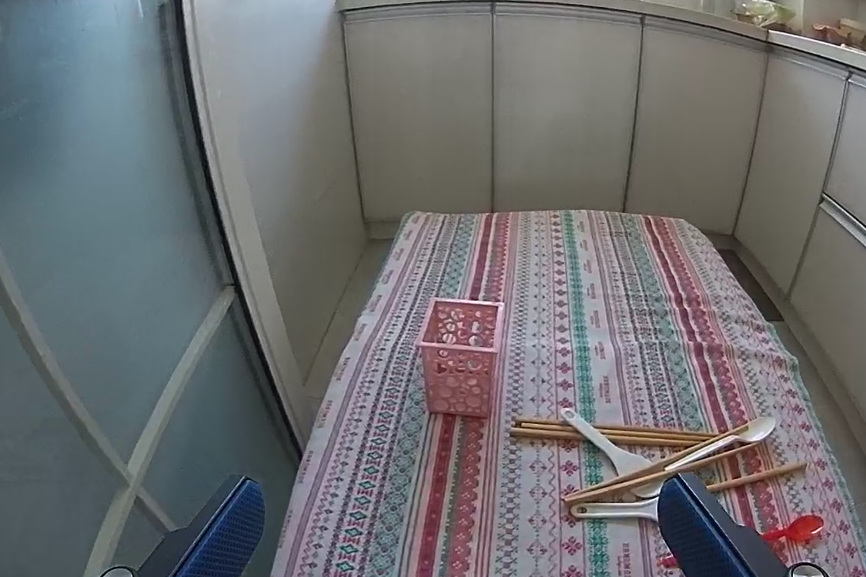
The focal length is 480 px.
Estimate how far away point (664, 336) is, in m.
0.609
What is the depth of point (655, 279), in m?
0.716
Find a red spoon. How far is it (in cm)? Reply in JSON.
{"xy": [804, 528], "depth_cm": 36.1}
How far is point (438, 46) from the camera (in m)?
1.084
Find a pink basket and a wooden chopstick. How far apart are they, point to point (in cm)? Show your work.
Pink basket: pixel (470, 375), depth ≈ 46.3 cm
Wooden chopstick: pixel (599, 493), depth ≈ 41.9 cm
Gap across the image ≈ 16.3 cm
Depth gap = 46.3 − 41.9 = 4.4 cm
Distance = √(gap across the image² + depth gap²) = √(16.3² + 4.4²) = 16.9 cm
